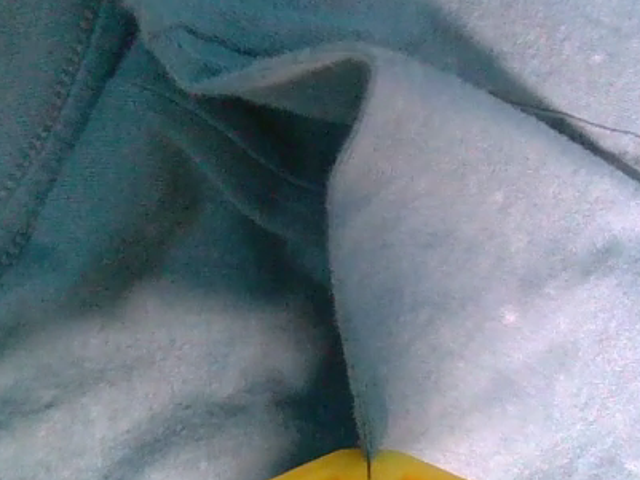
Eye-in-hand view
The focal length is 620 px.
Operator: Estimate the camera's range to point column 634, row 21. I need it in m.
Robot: I'd say 0.135 meters.
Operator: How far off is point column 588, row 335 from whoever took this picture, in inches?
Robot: 6.0 inches from the camera.
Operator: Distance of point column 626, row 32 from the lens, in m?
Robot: Estimated at 0.135 meters.
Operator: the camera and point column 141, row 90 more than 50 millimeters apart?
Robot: yes
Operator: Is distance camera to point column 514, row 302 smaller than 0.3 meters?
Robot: yes
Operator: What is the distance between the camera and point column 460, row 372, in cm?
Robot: It's about 13.5 centimeters away.
